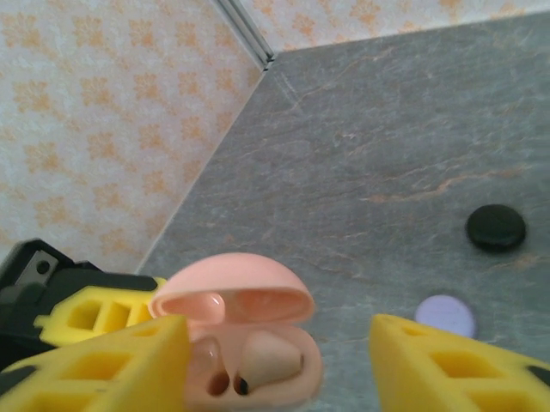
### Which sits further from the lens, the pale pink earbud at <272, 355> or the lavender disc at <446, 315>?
the lavender disc

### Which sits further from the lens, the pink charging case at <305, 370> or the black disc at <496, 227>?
the black disc

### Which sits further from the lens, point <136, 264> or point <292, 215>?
point <136, 264>

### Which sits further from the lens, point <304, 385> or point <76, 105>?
point <76, 105>

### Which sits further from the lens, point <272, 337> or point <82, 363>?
point <272, 337>

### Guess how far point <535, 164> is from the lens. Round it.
13 inches

